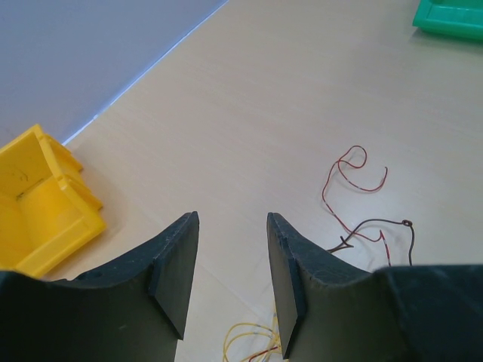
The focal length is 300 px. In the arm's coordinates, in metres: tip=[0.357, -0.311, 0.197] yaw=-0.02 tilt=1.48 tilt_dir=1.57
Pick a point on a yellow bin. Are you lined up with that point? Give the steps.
Yellow bin: pixel (49, 210)
Where the gripper would land if lowered straight down: (280, 297)
Error right in the image ≈ -0.323 m
Error up in the image ≈ 0.136 m
Image right, in the arm's axes = (cos(yaw), sin(yaw)) = (cos(-0.02), sin(-0.02)) = (1.000, -0.020)
Image up, in the arm's axes = (-sin(yaw), cos(yaw)) = (0.020, 1.000)
Move = error right × image right + error up × image up = -0.323 × (1.000, -0.020) + 0.136 × (0.020, 1.000) = (-0.320, 0.142) m
Goal = tip + move = (0.357, -0.311) + (-0.320, 0.142) = (0.037, -0.169) m
Length of the move = √((-0.320)² + 0.142²) = 0.350 m
Lined up (within 0.02 m)? 0.350 ≥ 0.02, so no
